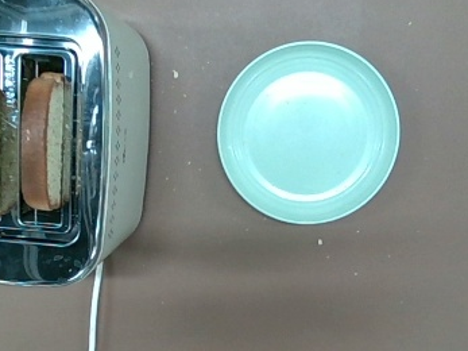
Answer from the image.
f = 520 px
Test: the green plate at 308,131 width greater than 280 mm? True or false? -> False.
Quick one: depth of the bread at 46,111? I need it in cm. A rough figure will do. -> 38 cm.
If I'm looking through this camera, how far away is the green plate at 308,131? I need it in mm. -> 589 mm.
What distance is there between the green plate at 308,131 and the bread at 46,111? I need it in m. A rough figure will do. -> 0.30 m.
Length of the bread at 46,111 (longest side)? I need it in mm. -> 104 mm.
